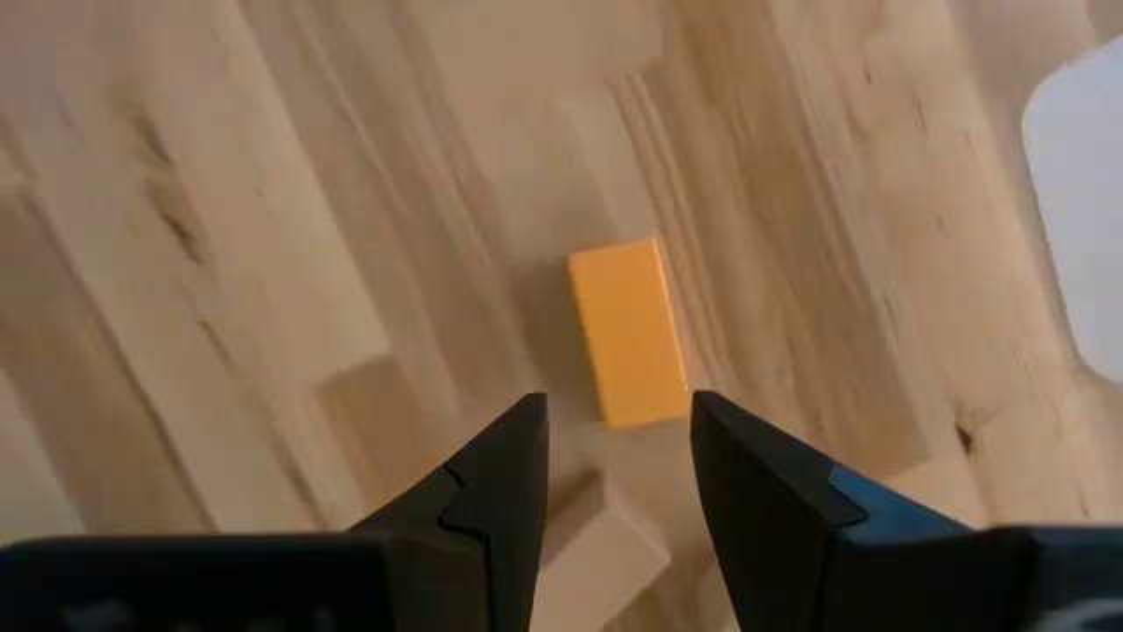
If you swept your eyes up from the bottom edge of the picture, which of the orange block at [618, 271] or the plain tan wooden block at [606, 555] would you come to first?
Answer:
the plain tan wooden block
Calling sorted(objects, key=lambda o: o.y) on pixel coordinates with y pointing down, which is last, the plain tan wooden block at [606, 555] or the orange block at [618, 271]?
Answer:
the plain tan wooden block
